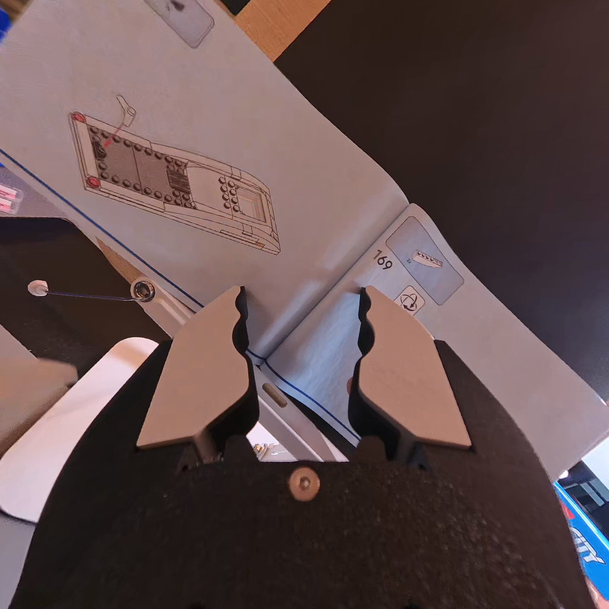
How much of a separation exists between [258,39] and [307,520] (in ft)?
0.647

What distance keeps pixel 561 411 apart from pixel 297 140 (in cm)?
22.6

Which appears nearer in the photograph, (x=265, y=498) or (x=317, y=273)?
(x=265, y=498)

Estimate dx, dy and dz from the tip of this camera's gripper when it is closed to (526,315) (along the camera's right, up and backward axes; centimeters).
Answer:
(13.3, -1.5, -0.8)

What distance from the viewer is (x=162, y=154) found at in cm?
12.8

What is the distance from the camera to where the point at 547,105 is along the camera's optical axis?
138mm

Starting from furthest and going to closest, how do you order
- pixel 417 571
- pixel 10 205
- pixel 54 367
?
pixel 10 205, pixel 54 367, pixel 417 571

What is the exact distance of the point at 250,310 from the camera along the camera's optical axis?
0.464 ft

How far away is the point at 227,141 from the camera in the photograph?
5.09 inches

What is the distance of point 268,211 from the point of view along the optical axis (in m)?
0.135

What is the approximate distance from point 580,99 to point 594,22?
0.039m

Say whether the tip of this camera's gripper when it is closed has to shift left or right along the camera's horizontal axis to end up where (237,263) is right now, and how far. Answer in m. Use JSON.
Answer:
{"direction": "left", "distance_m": 0.036}

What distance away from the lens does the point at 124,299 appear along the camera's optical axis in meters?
0.304

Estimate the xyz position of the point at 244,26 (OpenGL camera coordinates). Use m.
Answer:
(-0.031, 0.144, -0.132)

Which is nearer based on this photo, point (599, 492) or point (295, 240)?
point (295, 240)

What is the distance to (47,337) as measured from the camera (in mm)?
231

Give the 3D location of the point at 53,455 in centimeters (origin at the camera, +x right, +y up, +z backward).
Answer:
(-18.1, -10.9, -18.5)

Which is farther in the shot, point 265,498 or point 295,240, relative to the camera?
point 295,240

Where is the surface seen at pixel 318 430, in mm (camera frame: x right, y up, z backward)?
(8, -75, -151)

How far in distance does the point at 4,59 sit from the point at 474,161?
23.3 cm

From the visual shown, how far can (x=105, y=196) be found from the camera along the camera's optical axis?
0.424 feet

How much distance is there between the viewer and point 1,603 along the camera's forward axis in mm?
138

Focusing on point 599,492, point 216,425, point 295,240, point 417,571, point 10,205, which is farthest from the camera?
point 599,492

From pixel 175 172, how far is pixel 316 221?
76 mm

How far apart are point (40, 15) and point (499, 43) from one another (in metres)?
0.223

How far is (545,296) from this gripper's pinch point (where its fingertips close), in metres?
0.142

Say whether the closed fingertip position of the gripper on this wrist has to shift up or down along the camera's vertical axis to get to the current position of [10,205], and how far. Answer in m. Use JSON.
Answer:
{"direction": "up", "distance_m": 0.102}
